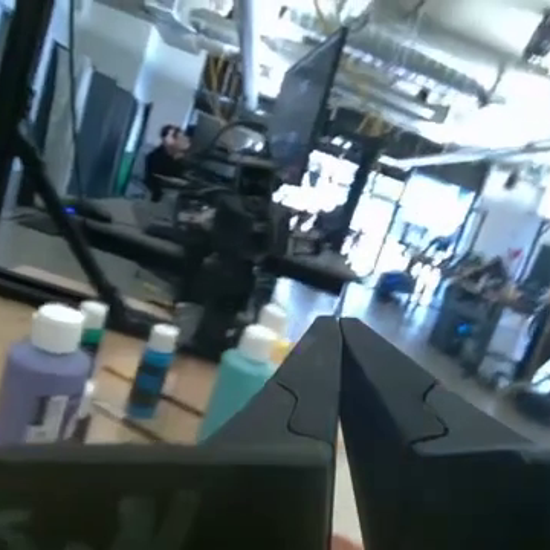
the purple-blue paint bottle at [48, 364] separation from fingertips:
25 cm
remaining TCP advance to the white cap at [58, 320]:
17 cm
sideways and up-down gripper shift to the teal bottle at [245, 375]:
5 cm to the left and 16 cm down
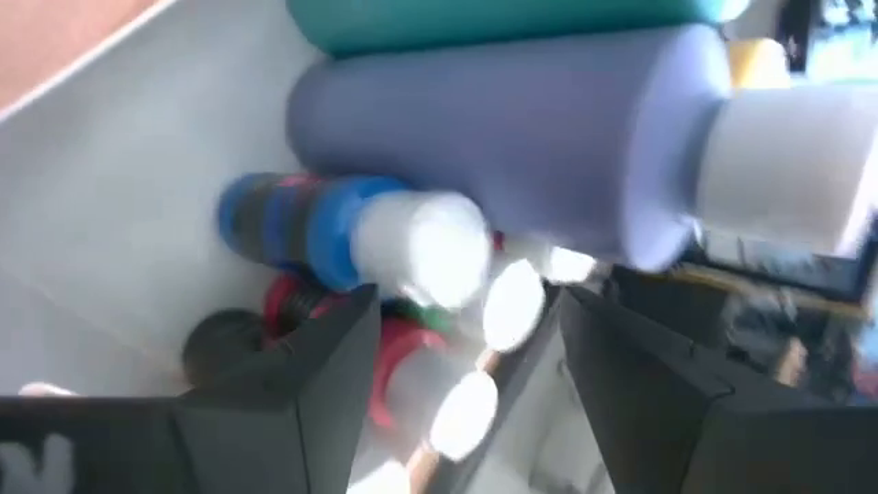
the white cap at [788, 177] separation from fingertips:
7 cm
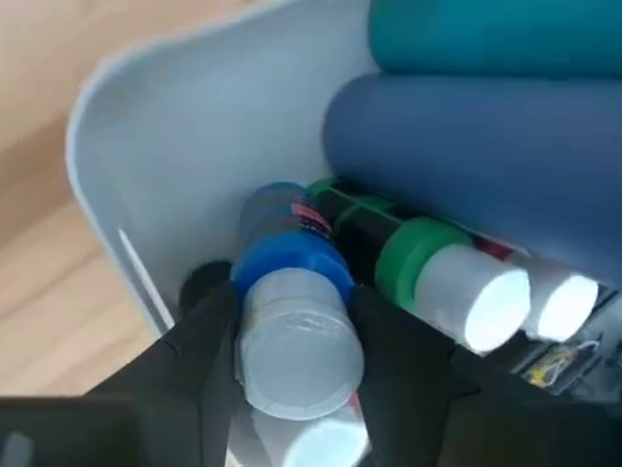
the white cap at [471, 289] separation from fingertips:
5 cm
